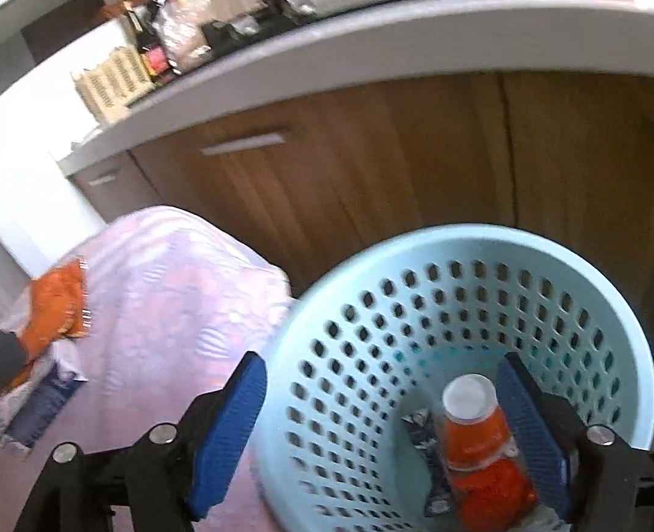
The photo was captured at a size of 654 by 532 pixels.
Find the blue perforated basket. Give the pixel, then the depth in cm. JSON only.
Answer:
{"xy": [622, 309], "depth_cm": 18.6}

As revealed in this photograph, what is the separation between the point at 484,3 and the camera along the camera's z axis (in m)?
0.201

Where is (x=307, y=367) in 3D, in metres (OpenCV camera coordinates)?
(-0.018, 0.085, 0.307)

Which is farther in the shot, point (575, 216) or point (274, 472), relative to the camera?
point (575, 216)

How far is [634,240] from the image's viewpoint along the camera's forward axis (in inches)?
10.89

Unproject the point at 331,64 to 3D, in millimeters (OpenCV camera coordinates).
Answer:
(-1, -173, 290)

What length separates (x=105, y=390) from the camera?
25.4cm

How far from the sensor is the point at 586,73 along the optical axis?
0.199m

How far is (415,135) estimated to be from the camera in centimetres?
32.5

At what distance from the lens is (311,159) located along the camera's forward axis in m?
0.412

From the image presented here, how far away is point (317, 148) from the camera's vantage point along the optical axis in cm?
39.4

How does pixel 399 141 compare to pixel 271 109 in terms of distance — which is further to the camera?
pixel 271 109

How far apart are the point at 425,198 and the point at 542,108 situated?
0.161 metres

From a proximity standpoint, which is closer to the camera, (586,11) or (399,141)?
(586,11)

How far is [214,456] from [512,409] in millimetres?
81

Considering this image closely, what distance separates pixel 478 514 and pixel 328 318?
0.239 meters

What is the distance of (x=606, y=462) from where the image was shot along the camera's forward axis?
0.176 feet

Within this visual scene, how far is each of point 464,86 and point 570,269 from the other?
167 millimetres

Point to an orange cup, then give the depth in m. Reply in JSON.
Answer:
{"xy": [473, 434], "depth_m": 0.320}
